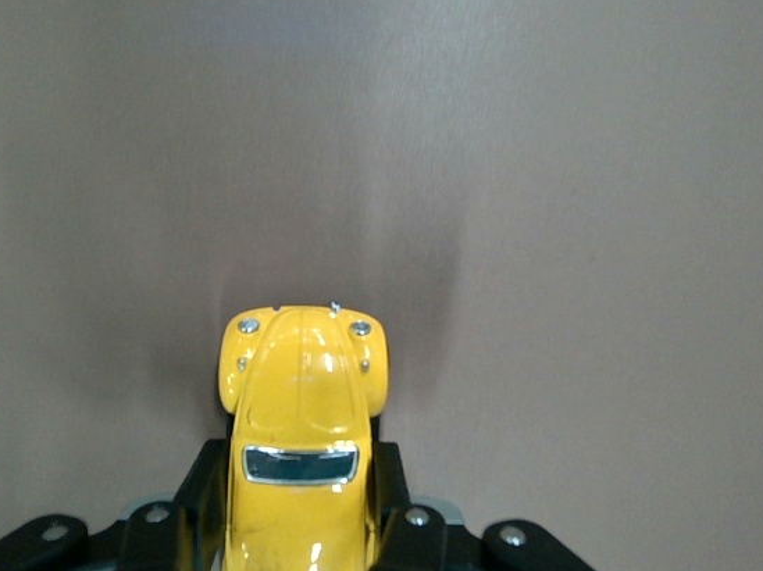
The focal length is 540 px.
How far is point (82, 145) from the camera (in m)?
0.161
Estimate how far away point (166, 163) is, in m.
0.162
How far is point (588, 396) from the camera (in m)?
0.175
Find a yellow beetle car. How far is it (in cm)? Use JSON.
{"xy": [296, 461], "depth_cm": 12.8}
